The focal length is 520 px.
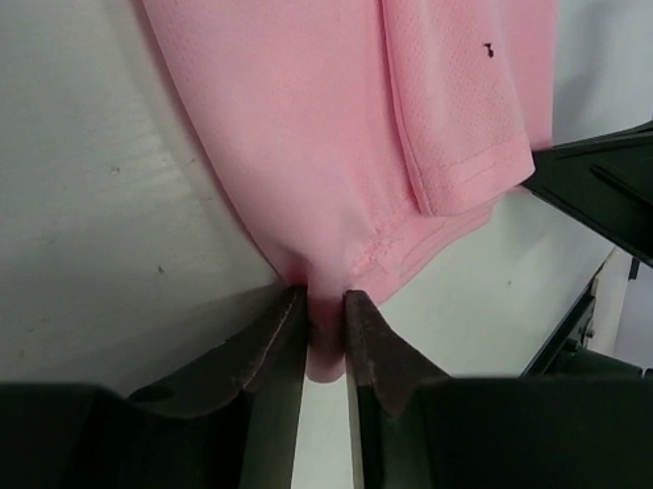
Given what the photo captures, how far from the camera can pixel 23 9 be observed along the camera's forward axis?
3.19 inches

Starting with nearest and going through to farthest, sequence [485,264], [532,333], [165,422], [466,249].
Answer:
[165,422] < [466,249] < [485,264] < [532,333]

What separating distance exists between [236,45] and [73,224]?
4.9cm

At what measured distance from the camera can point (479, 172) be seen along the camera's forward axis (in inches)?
6.90

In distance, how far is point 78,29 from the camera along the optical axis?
0.288ft

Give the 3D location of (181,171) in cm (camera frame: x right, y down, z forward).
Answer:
(-3.1, -1.6, 11.0)

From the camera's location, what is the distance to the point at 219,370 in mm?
87

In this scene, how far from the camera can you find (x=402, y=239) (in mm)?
173

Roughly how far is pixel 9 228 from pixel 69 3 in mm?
39

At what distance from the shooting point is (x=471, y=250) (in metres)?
0.24

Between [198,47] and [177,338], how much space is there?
0.06 meters

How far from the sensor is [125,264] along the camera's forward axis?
0.10m

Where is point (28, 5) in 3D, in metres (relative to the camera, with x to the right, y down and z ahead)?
(-0.047, -0.038, 0.082)

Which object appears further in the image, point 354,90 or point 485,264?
point 485,264

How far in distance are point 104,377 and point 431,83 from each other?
11.7cm

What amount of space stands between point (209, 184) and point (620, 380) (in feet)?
0.32

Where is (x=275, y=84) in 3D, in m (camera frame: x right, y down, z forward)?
(-0.012, -0.037, 0.119)

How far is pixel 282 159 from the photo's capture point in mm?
124

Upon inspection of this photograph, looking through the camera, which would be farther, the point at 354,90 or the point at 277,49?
the point at 354,90

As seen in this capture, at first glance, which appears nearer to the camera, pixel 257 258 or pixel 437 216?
pixel 257 258

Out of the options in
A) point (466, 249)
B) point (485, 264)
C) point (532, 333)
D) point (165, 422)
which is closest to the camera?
point (165, 422)

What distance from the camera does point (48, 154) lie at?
8.9 cm

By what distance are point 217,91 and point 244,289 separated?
5.1cm
